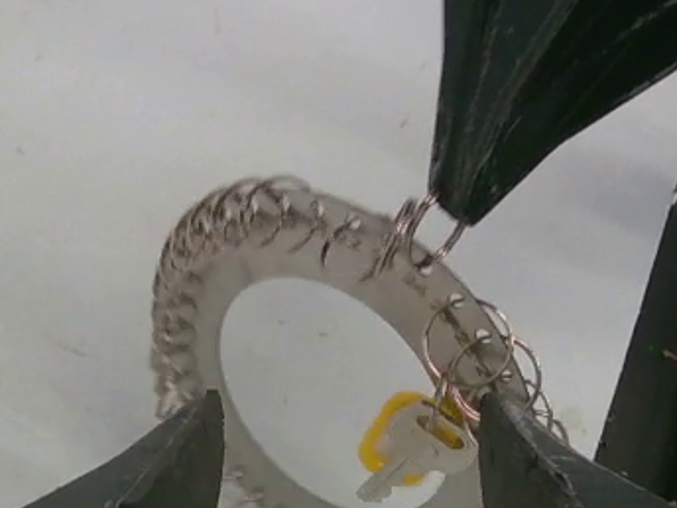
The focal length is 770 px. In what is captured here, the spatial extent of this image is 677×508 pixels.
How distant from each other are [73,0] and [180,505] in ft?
1.49

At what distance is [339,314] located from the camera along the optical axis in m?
0.37

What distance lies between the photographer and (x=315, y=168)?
43.0 cm

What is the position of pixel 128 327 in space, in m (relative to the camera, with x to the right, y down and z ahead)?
(-0.094, 0.033, 0.346)

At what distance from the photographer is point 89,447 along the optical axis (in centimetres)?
30.6

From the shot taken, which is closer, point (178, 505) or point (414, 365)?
point (178, 505)

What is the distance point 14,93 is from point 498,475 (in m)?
0.39

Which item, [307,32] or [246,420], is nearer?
[246,420]

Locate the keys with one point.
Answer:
(396, 453)

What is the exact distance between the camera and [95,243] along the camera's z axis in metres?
0.38

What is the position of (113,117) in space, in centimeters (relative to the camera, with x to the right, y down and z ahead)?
(-12.4, -7.5, 43.4)

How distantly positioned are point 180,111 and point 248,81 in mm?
50

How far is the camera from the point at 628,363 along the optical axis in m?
0.39

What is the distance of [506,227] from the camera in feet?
1.40

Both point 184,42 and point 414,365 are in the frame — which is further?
point 184,42

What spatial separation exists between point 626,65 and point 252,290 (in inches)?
9.13

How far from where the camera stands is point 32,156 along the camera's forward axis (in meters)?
0.41

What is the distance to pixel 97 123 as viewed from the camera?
1.405ft
